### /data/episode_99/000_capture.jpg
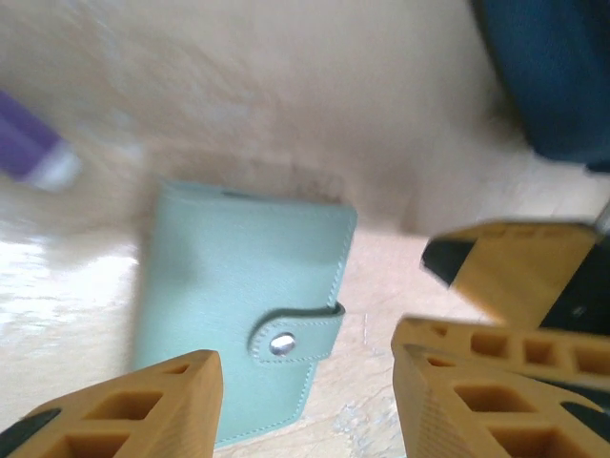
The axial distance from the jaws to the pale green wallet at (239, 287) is 3.5 centimeters.
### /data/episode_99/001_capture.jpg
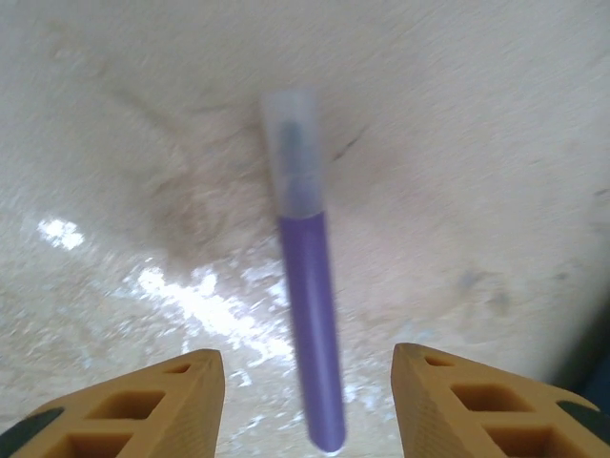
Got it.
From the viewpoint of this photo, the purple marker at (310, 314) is 12.5 centimeters away.
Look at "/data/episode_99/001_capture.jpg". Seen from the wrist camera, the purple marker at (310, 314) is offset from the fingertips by 0.2 centimeters to the right.
